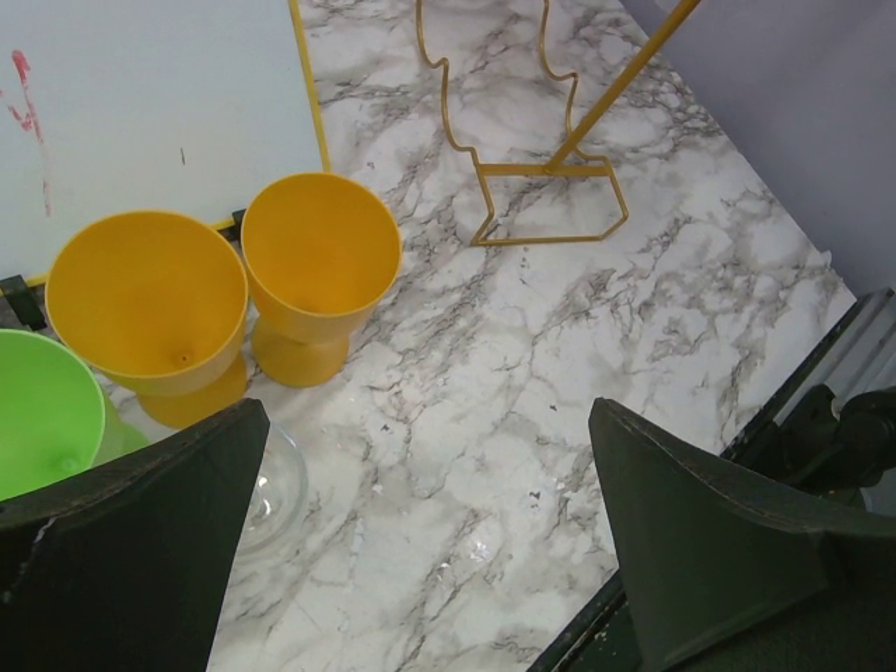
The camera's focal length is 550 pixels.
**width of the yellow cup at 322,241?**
Approx. 7.7 centimeters

